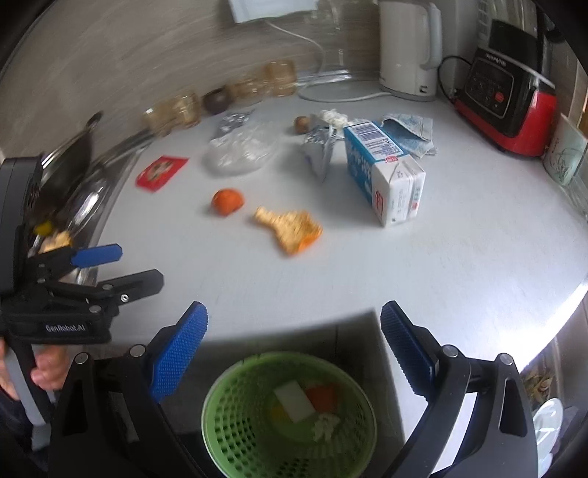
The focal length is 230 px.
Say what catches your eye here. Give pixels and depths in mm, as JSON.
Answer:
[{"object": "countertop", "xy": [459, 257], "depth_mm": 185}]

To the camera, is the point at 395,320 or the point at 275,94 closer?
the point at 395,320

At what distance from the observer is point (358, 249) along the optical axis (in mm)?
213

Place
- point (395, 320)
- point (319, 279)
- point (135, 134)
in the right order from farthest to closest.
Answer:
1. point (135, 134)
2. point (319, 279)
3. point (395, 320)

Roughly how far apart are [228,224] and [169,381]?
214mm

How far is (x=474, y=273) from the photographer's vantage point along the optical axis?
172 mm

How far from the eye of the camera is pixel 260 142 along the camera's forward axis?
306 millimetres

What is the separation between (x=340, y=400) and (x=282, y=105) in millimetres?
697

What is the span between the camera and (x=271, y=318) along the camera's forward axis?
190 mm

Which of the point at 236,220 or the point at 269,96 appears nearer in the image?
the point at 236,220

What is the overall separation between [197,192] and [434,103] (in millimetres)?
540

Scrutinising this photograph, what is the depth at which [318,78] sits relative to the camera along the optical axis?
49.6 cm

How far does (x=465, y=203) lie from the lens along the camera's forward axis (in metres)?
0.22

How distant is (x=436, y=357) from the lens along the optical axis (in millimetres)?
63

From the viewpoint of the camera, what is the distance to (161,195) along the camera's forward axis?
1.094ft

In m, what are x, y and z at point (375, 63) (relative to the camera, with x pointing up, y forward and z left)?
(0.509, 0.465, -0.234)

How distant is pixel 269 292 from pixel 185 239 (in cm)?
13.8

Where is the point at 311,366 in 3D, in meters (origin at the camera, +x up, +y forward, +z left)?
(-0.198, 0.323, -0.030)
